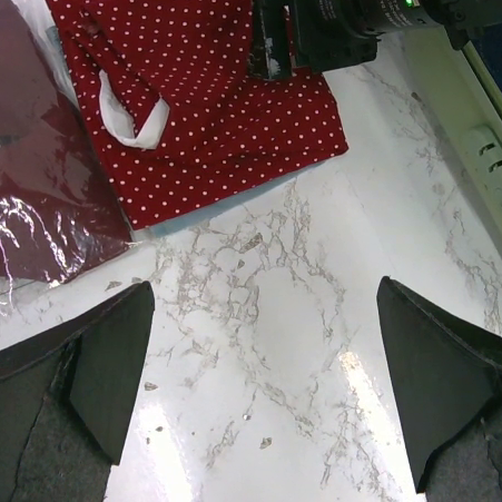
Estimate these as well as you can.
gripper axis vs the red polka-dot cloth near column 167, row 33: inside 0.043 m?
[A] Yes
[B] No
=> B
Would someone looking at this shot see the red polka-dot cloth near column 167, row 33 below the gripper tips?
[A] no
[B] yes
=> A
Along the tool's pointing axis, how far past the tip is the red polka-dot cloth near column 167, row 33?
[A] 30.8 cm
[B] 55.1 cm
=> A
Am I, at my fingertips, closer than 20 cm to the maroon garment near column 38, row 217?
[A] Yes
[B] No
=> B
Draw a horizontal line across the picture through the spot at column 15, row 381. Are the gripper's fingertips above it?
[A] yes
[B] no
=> A
